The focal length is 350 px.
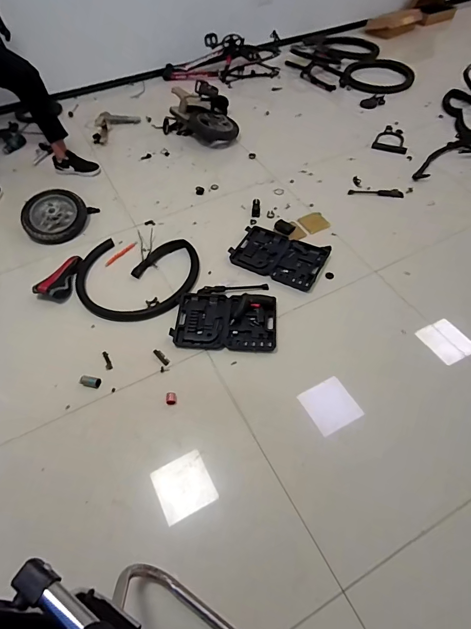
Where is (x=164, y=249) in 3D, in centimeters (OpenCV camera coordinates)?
(-32.4, -29.7, 160.9)

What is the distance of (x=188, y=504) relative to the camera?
39.27 inches

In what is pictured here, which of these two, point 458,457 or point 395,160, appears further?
point 395,160

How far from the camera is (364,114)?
2304mm

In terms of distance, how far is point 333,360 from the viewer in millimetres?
1286

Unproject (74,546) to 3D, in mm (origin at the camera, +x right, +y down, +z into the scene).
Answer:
(-432, 623, 922)

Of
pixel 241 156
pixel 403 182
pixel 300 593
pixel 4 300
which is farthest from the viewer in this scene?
pixel 241 156

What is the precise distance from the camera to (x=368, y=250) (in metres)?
1.601

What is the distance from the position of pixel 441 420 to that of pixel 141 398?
39.51 inches

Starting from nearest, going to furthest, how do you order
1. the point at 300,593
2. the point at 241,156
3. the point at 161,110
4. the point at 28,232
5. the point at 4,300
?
the point at 300,593, the point at 4,300, the point at 28,232, the point at 241,156, the point at 161,110

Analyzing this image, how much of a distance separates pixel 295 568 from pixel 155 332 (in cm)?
86.2

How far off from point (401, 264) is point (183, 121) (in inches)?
59.72

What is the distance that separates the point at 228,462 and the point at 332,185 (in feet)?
4.849

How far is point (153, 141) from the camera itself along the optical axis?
2175 millimetres

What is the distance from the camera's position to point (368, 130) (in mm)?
2197

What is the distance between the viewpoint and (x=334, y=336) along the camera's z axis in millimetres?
1338

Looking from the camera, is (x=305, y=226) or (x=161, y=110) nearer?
(x=305, y=226)

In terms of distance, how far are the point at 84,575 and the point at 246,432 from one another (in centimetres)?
56.1

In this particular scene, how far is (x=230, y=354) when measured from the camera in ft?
4.211

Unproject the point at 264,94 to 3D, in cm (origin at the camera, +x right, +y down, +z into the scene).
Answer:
(20.2, -154.7, 253.0)

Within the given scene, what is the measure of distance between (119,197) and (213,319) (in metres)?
0.965

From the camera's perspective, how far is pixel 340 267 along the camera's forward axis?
152.3 centimetres
